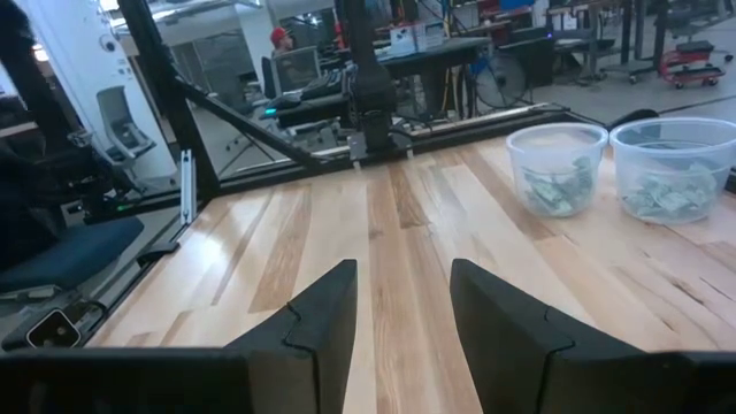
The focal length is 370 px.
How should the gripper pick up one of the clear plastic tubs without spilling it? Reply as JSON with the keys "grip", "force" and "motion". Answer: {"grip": "pinch the tub wall near the rim", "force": "gentle, so the thin plastic doesn't buckle", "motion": "lift slowly and keep it upright"}
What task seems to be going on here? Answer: A robot seems to be set up to move small packets between two clear tubs on a wooden table.
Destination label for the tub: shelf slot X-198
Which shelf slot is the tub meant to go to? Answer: Slot X-198
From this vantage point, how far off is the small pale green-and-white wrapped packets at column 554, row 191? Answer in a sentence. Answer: The camera is 0.412 meters from the small pale green-and-white wrapped packets at column 554, row 191.
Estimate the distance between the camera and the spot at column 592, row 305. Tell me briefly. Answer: About 0.303 meters.
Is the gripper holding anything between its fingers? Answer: No, it's empty.
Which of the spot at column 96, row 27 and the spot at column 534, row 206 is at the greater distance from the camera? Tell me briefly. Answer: The spot at column 96, row 27.
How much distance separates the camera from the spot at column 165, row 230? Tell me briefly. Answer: About 0.649 meters.
